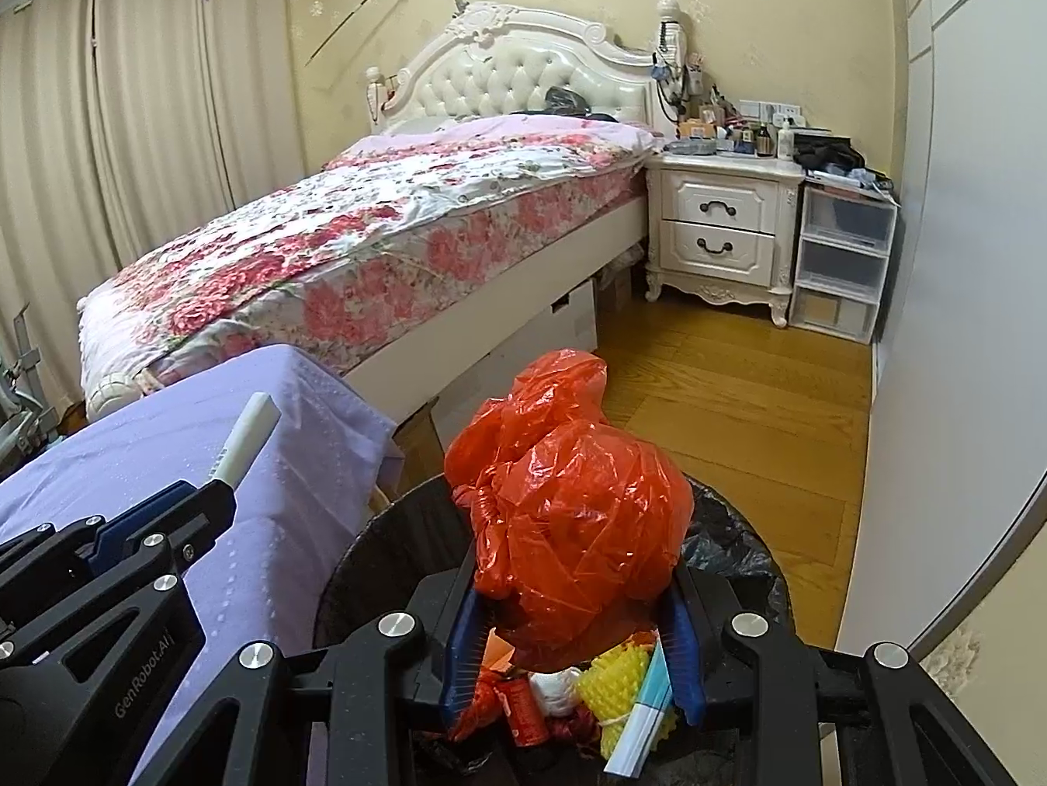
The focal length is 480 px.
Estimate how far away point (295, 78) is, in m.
2.149
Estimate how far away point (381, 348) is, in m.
0.818
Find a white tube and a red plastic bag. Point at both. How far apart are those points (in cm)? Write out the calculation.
White tube: at (261, 415), depth ~ 17.0 cm
Red plastic bag: at (580, 512), depth ~ 9.0 cm
Offset in the image plane ~ 13.4 cm
Depth offset = 17.0 - 9.0 = 8.0 cm
Straight-line distance = sqrt(offset in the image plane**2 + depth offset**2) = sqrt(13.4**2 + 8.0**2) = 15.6 cm
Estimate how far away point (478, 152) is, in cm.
133.6
